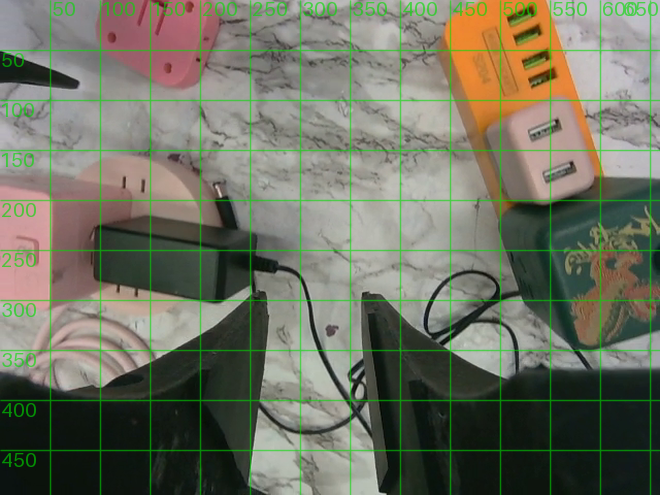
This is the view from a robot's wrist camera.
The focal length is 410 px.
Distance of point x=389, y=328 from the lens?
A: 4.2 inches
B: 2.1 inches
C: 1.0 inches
A
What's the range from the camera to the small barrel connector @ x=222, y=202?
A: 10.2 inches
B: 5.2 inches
A
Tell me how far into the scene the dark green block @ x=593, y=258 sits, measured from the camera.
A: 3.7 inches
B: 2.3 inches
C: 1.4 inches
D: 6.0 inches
D
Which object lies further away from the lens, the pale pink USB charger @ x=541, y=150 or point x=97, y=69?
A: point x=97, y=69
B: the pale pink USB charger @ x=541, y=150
A
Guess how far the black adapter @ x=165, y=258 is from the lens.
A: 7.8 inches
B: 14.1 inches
A
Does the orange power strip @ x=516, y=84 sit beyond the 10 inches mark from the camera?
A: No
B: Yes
A
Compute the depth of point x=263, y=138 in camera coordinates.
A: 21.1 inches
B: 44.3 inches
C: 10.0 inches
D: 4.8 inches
C
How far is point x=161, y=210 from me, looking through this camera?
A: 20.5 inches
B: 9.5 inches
B
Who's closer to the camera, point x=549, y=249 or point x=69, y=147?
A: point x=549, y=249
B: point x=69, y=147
A
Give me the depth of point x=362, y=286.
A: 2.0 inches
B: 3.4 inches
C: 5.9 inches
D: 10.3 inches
D
